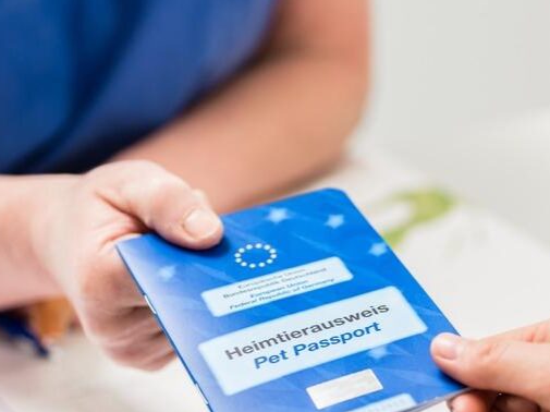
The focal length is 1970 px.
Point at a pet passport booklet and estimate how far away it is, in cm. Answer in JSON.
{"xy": [294, 327], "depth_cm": 92.9}
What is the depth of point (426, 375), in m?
0.91
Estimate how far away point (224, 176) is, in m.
1.34
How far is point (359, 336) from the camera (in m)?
0.93
